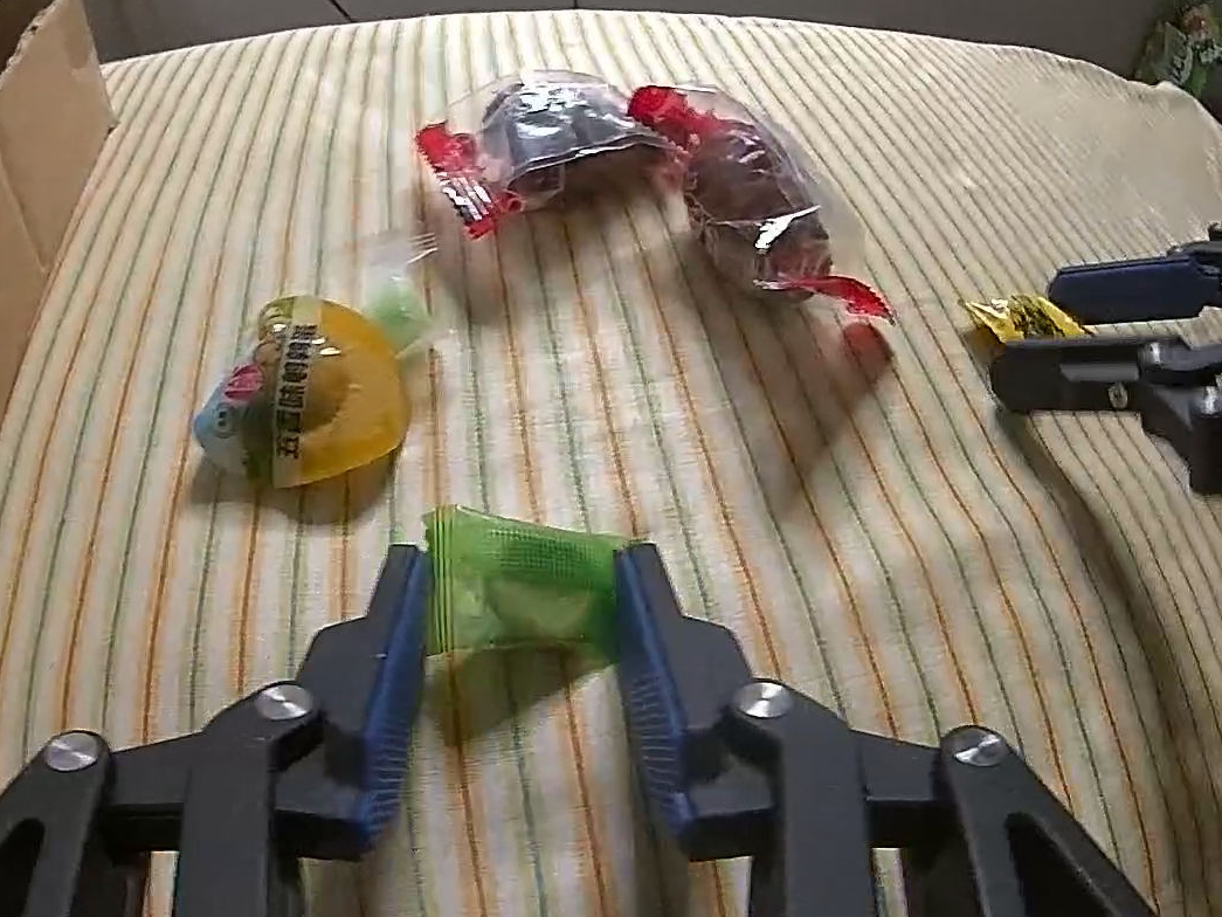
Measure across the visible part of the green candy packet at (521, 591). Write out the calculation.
Physical span ≈ 2.1 cm
Opposite edges: (518, 651), (525, 523)
Apparent span = √((525 - 518)² + (651 - 523)²) = 128 px
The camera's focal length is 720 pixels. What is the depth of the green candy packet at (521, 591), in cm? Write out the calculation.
Depth = focal length × physical span / apparent span = 720 × 2.1 / 128 = 11.8 cm
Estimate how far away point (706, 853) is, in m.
0.065
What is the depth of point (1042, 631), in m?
0.115
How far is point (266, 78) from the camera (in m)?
0.244
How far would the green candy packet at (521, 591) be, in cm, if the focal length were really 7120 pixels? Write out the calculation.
Depth = focal length × physical span / apparent span = 7120 × 2.1 / 128 = 116.8 cm
